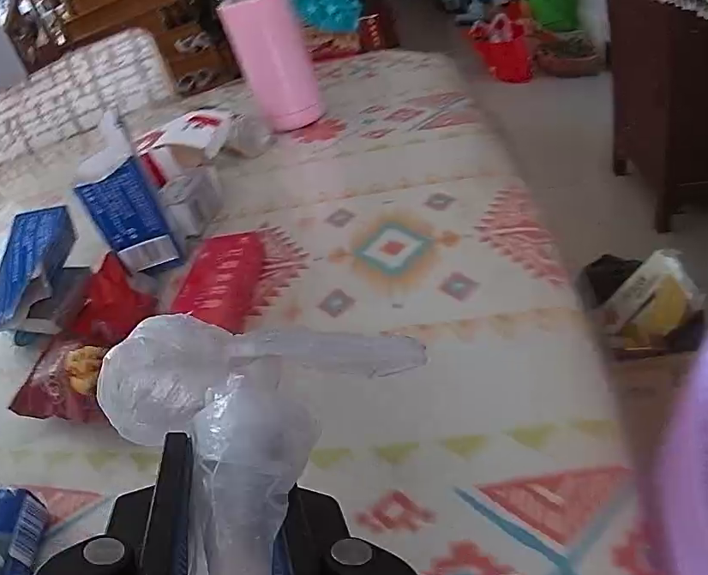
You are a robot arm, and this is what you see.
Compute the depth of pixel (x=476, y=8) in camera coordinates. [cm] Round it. Depth: 332 cm.
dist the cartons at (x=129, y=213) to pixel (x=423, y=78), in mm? Approximately 384 mm.
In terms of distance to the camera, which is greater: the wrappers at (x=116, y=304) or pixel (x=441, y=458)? Looks like the wrappers at (x=116, y=304).
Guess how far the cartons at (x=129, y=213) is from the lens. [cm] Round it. Looks like 33 cm.
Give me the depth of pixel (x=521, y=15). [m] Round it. Estimated at 2.55 m.
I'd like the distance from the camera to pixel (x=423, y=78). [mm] About 567 mm.
